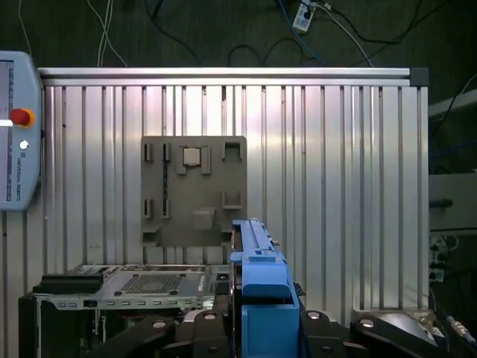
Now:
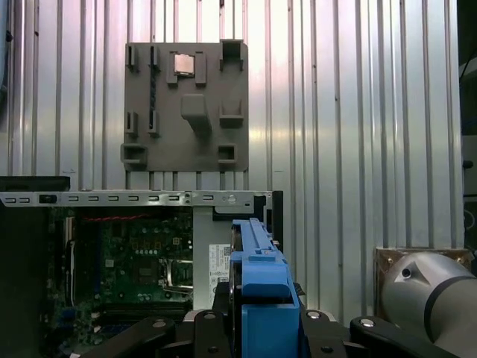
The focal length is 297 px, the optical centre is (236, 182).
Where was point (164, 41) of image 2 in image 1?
[174, 133]
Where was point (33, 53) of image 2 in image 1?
[61, 144]
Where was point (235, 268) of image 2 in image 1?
on the gripper
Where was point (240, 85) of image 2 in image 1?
[240, 172]
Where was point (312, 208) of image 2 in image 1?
[301, 276]
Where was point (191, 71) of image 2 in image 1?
[198, 162]
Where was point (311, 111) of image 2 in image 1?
[300, 193]
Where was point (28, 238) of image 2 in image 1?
[67, 312]
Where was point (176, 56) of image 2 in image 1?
[185, 150]
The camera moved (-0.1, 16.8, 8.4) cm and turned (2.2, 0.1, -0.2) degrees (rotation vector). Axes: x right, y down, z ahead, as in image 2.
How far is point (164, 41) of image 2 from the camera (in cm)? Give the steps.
Same point in image 1: (174, 133)
Lens distortion: small
With the camera's turn undone = (174, 133) rotated by (-2.2, -0.1, 0.2) degrees = (174, 144)
Disparity in y = 144 − 41 = 103 px
Pixels from centre = 144 − 182 = -38 px
Depth = (focal length × move down − pixels from centre × move ahead) ÷ disparity = (297 × 16.8 − (-38) × 8.4) ÷ 103 = (4989.6 − (-319.2)) ÷ 103 = 5308.8 ÷ 103 = 51.5 cm
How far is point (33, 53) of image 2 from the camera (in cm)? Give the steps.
Same point in image 1: (61, 144)
Lens distortion: small
With the camera's turn undone = (61, 144) rotated by (-2.2, -0.1, 0.2) degrees = (61, 155)
Disparity in y = 155 − 53 = 102 px
Pixels from centre = 155 − 182 = -27 px
Depth = (focal length × move down − pixels from centre × move ahead) ÷ disparity = (297 × 16.8 − (-27) × 8.4) ÷ 102 = (4989.6 − (-226.8)) ÷ 102 = 5216.4 ÷ 102 = 51.1 cm
